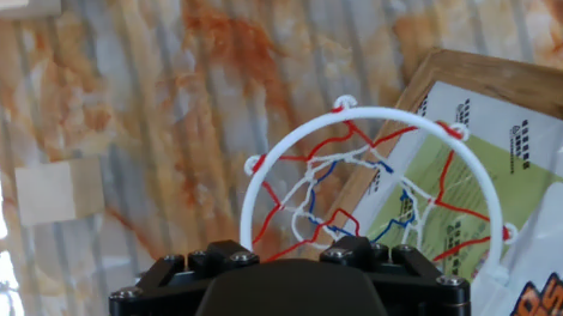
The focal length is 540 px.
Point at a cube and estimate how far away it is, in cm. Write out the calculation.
Location: (61, 196)
Opposite edges: (56, 163), (64, 221)
Size in the image = sqrt((64 - 56)**2 + (221 - 163)**2) = 59 px
Actual size ~ 5.8 cm
Depth = focal length * actual size / size in the image = 540 * 5.8 / 59 = 53.1 cm
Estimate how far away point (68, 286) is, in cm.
60.1
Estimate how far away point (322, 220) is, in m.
0.56
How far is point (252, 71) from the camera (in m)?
0.57
